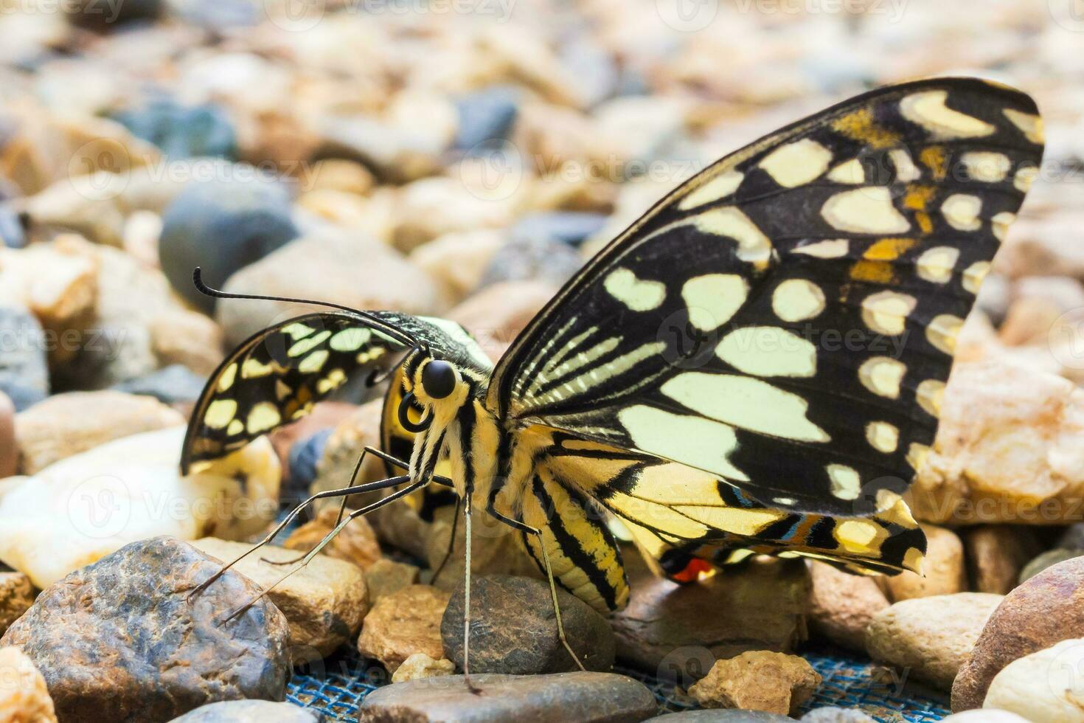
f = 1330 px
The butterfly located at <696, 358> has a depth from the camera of 9.8 cm.
